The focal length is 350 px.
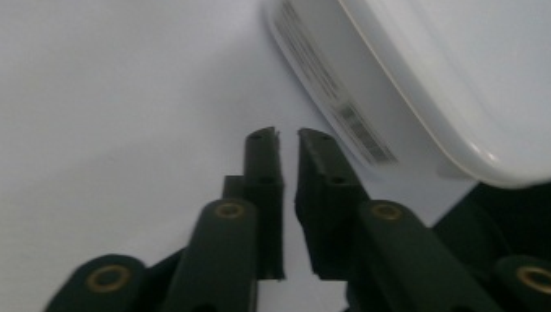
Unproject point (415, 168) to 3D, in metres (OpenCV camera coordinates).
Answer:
(0.047, 0.004, 0.120)

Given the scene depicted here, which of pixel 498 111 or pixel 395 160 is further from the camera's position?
pixel 395 160

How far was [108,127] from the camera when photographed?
127 mm

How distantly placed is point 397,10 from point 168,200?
0.316ft

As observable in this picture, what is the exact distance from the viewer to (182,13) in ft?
0.465

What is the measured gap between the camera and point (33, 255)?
11.5 centimetres

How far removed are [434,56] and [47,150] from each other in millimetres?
126

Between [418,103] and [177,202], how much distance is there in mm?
88

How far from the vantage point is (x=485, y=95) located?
9.4cm

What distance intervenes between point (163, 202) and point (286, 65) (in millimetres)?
75

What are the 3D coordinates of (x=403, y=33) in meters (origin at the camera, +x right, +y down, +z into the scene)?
(0.032, -0.031, 0.091)

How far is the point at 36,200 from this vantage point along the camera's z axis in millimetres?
118

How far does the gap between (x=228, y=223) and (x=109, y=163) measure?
75mm

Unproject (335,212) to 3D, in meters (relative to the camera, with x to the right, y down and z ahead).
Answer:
(0.014, 0.013, 0.082)

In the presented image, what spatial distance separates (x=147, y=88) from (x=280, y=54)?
2.22 inches

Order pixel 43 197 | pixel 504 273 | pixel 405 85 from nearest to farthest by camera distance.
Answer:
pixel 504 273 < pixel 405 85 < pixel 43 197

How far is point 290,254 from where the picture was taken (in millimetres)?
139

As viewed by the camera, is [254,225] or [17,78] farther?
[17,78]

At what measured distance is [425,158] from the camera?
4.44 inches

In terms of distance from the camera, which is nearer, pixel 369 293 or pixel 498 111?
pixel 369 293

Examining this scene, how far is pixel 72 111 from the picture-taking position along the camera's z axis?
0.125 meters

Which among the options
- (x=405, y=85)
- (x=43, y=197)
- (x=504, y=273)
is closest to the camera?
(x=504, y=273)

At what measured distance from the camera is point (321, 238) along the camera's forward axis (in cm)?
8.4
